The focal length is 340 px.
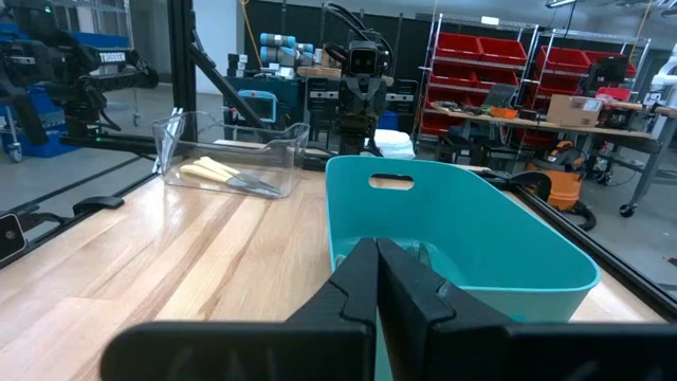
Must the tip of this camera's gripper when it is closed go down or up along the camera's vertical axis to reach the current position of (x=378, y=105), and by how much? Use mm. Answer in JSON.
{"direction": "up", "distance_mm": 154}

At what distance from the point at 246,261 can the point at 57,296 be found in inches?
6.86

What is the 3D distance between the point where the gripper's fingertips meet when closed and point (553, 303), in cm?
16.0

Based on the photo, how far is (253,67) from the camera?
258.9 centimetres

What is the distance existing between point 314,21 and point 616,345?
3.74m

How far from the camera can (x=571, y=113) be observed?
2614 mm

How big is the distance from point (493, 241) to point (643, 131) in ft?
10.74

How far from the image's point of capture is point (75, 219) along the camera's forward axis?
44.3cm

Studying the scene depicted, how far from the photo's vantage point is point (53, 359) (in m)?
0.25

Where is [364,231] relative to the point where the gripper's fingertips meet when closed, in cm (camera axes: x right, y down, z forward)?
(2.0, 3.5, 34.9)

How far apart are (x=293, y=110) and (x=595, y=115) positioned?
2309mm

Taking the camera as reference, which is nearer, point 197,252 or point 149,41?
point 197,252

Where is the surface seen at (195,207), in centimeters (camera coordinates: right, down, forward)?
(-22.0, 2.5, 51.1)

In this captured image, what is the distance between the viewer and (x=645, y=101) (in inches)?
101.69

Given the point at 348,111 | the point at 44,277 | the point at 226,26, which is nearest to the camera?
the point at 44,277

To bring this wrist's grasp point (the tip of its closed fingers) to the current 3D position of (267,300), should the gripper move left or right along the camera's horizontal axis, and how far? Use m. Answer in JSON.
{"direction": "left", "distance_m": 0.084}

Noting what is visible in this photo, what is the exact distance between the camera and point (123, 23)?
3993mm

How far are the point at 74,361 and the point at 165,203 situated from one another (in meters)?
0.29

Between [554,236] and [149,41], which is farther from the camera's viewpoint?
[149,41]

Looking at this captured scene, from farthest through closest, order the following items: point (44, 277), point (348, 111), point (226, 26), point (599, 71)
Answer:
point (226, 26) → point (599, 71) → point (348, 111) → point (44, 277)

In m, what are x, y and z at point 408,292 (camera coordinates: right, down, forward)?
(0.014, 0.021, 0.069)

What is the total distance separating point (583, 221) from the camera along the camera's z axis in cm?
262.7

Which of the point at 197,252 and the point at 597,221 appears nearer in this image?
the point at 197,252

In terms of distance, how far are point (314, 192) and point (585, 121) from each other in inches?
112.35

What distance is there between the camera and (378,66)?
0.57 meters

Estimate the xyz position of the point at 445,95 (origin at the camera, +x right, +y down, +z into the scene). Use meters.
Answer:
(1.114, -1.022, 3.629)

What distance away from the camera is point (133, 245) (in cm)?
40.3
